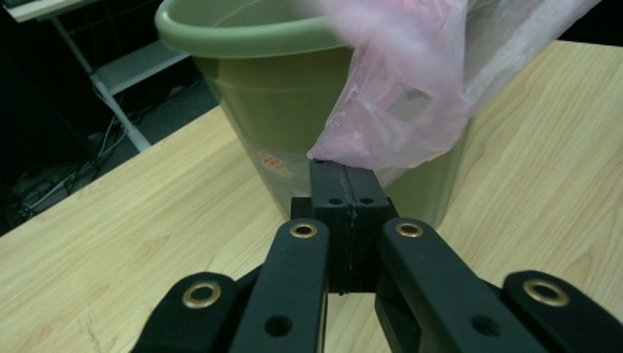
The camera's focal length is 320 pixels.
Question: How far is the bag at (410, 94) from where the picture was taken?
a. 0.106 m b. 0.067 m c. 0.042 m
Answer: a.

Question: I'm trying to tell which is farther from the camera, pixel (340, 46) or the bin at (257, 88).
a. the bin at (257, 88) b. pixel (340, 46)
Answer: a.

Question: Any idea how far the bin at (257, 88) is from the bag at (410, 94)?
a. 0.049 m b. 0.112 m c. 0.075 m d. 0.170 m
Answer: c.

Question: what's the gap in depth from pixel (398, 289) to pixel (134, 177)
a. 0.341 m b. 0.177 m
Answer: a.

Question: Camera distance of pixel (0, 233)?
a. 1.214 m b. 2.493 m c. 0.591 m
Answer: a.

Question: Let me know the depth of pixel (487, 274).
a. 0.237 m b. 0.118 m c. 0.029 m d. 0.059 m
Answer: a.

Question: Find the depth of pixel (410, 150).
a. 0.111 m b. 0.192 m
Answer: a.

Question: Depth estimate for pixel (319, 216), please.
a. 0.052 m b. 0.086 m
Answer: b.

